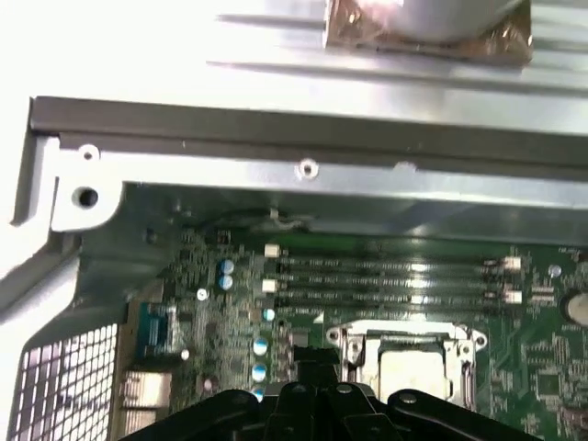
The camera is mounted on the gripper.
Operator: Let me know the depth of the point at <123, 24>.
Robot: 0.269 metres
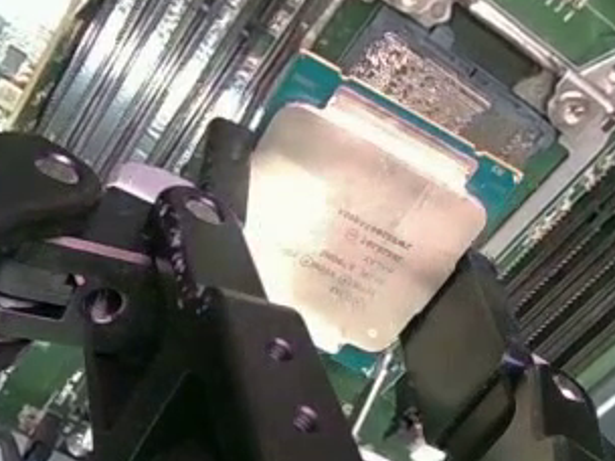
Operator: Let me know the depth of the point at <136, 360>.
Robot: 0.109 metres
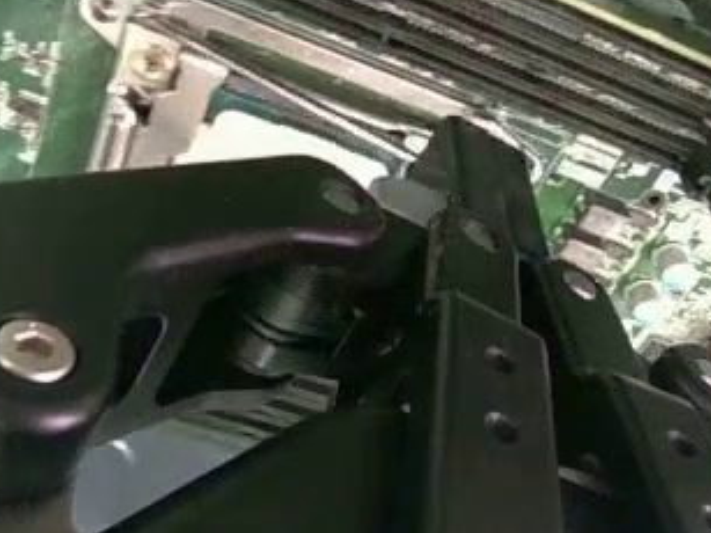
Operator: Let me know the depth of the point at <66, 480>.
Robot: 0.075 metres
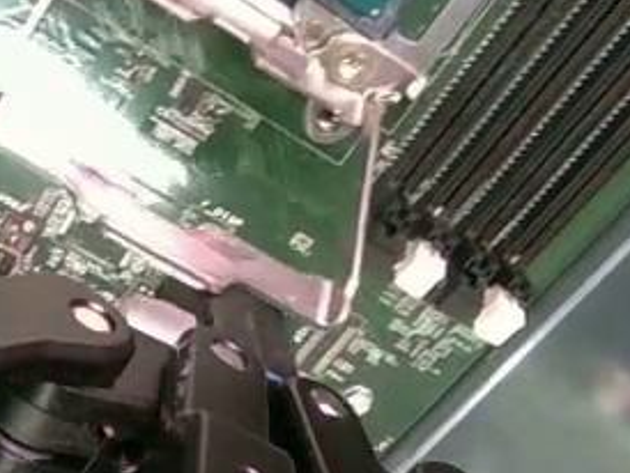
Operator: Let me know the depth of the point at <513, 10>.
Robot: 0.185 metres
